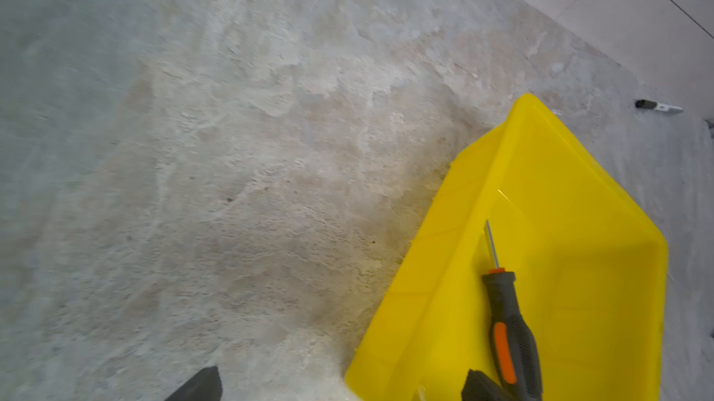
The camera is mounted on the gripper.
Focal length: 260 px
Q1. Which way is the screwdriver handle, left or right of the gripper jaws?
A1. right

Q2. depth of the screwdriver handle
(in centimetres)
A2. 20.4

